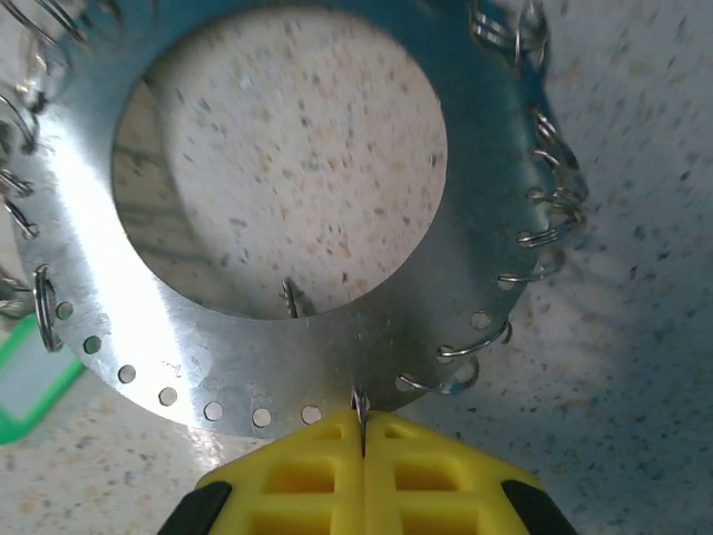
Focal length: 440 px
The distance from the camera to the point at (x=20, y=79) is 12.1cm.
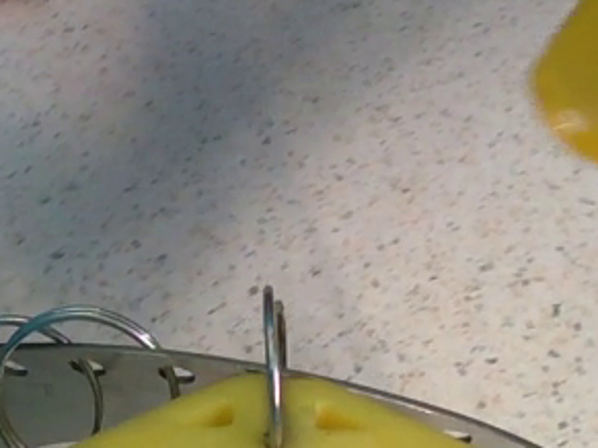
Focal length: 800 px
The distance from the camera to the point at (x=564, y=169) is 33.8cm.
